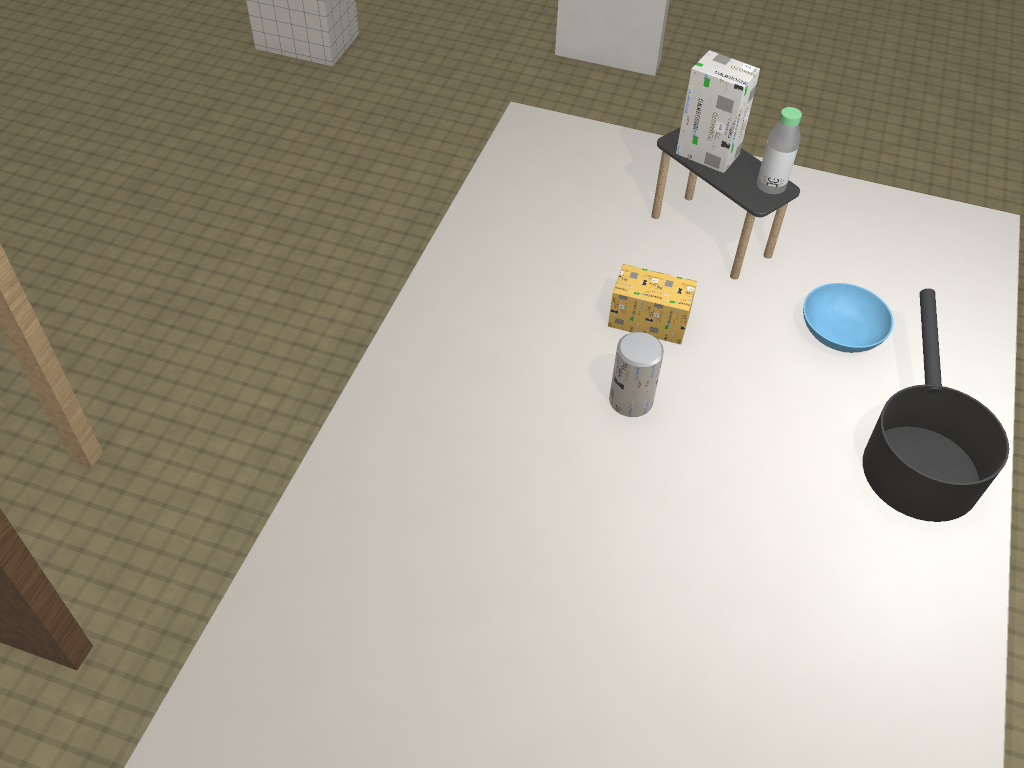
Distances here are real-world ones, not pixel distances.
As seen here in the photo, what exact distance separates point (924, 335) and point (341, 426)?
86.0 centimetres

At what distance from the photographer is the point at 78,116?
2.997m

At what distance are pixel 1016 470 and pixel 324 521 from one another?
1639 millimetres

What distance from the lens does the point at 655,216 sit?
1781 mm

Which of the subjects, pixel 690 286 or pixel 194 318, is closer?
pixel 690 286

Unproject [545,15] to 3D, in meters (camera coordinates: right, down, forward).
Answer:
(0.112, -1.237, 3.409)

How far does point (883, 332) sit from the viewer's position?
159.2cm

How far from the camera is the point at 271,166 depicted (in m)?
2.872

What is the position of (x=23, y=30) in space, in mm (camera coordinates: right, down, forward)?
(-1577, -1141, 3277)

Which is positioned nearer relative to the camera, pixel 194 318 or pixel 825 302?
pixel 825 302

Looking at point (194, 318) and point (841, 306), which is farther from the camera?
point (194, 318)

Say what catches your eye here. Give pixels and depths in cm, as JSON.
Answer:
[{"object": "box", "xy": [651, 303], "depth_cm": 155.0}, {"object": "pot", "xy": [934, 442], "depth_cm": 148.2}]

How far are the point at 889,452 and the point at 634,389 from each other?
1.159 ft

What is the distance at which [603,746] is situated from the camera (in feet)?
3.910

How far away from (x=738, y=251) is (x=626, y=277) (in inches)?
8.17

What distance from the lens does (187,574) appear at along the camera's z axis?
6.725ft

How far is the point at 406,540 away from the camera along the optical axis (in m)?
1.361

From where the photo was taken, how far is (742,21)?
11.203 ft
